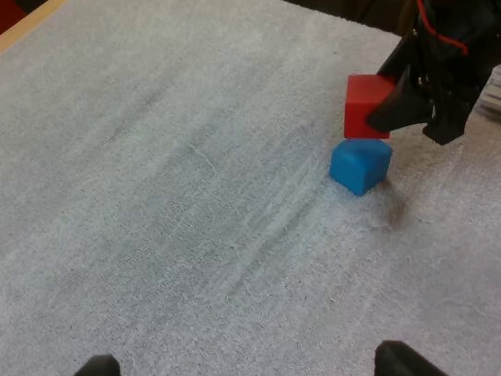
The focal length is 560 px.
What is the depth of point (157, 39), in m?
0.709
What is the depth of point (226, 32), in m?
0.708
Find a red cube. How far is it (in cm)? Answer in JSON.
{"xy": [368, 105], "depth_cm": 45.3}
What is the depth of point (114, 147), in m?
0.600
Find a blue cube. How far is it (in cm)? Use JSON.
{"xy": [360, 165], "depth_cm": 50.6}
